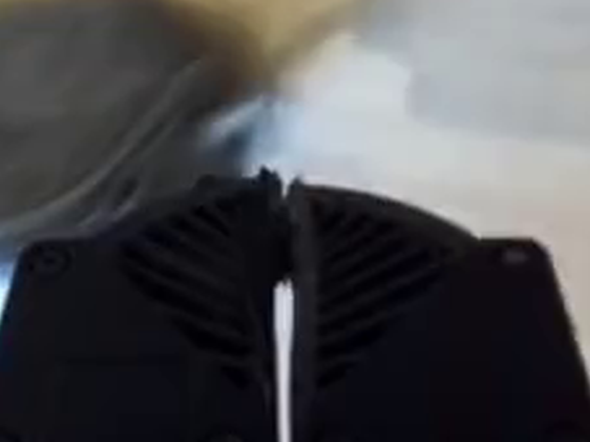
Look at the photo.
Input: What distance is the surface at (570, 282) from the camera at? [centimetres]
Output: 31.9
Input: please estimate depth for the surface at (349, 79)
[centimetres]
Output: 29.8
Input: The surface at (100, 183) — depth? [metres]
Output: 0.256
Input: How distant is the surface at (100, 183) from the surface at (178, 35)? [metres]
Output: 0.061
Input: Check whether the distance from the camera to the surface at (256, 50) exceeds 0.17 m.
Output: yep
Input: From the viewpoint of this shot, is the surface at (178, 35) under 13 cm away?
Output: nope
